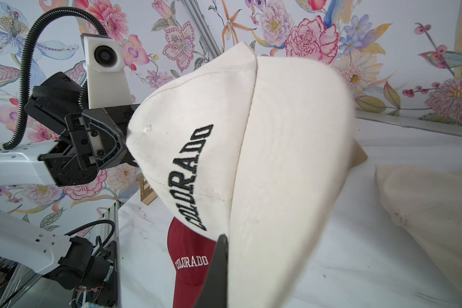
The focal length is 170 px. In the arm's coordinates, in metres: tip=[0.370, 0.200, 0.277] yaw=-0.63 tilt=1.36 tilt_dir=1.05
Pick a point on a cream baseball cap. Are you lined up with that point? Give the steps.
Cream baseball cap: at (240, 136)
Where the gripper would land if lowered straight down: below the picture
Offset right in the picture ≈ 0.022 m
Offset up in the picture ≈ 0.042 m
Picture right, in the arm's axes = (cos(yaw), sin(yaw)) = (cos(-0.63), sin(-0.63)) = (0.808, -0.589)
Picture up, in the arm's axes = (-sin(yaw), cos(yaw)) = (0.589, 0.808)
Move = offset right · picture right + offset up · picture up = 0.022 · (0.808, -0.589) + 0.042 · (0.589, 0.808) = (0.043, 0.021) m
Target = tip + move = (0.370, 0.200) + (0.043, 0.021) = (0.413, 0.221) m
Distance to move = √(0.043² + 0.021²) = 0.048 m
Lined up (within 0.02 m)? 0.048 ≥ 0.02, so no
